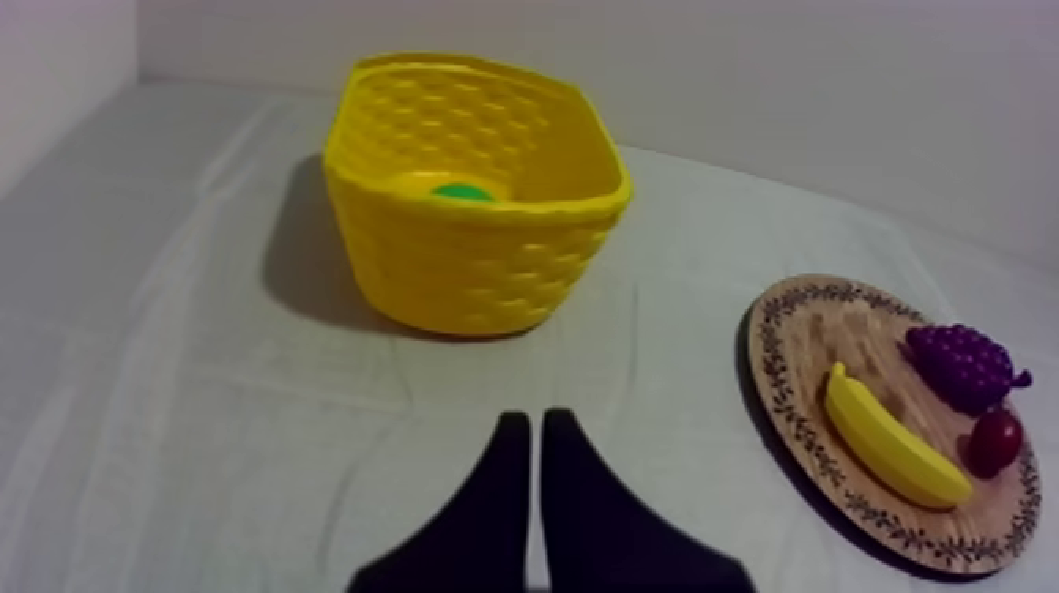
Which of the wooden board @ [824, 320] and the yellow basket @ [468, 267] is the camera farther from? Tell me briefly.
That would be the wooden board.
I'd like the distance from the camera to the banana @ [906, 464]. Tell me briefly.
Roughly 13.9 inches.
